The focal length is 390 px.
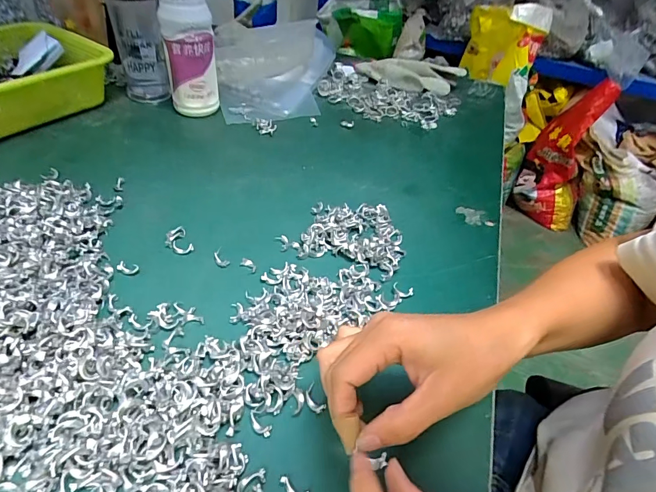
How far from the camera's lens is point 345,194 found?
0.494 meters

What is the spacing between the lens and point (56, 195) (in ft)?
1.268

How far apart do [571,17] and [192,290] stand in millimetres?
1776

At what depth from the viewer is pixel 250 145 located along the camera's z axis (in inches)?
22.02

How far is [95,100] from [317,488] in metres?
0.582

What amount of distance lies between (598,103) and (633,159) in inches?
12.76

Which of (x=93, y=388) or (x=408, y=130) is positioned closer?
(x=93, y=388)

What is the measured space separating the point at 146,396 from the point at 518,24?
160.4 cm

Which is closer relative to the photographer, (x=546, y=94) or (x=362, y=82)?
(x=362, y=82)

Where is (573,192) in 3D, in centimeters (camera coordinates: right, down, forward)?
(104.2, -22.6, 167.5)

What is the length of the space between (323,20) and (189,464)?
5.949 feet

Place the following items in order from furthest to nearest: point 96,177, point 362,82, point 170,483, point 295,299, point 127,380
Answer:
point 362,82 → point 96,177 → point 295,299 → point 127,380 → point 170,483

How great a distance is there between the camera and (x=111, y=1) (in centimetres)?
51.3

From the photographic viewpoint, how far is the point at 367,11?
171.7 cm

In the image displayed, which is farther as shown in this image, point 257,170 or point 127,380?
point 257,170

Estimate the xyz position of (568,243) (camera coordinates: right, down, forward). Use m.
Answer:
(1.026, -0.011, 1.685)

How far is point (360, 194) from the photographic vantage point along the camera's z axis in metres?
0.496

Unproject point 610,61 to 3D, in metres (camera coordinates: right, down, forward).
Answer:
(1.099, -0.717, 1.534)

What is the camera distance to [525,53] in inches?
55.71

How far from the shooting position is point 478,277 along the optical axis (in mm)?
401

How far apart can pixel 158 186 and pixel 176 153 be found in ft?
0.206

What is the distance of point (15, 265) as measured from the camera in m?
0.316

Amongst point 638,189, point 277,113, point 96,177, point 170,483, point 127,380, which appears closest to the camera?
point 170,483
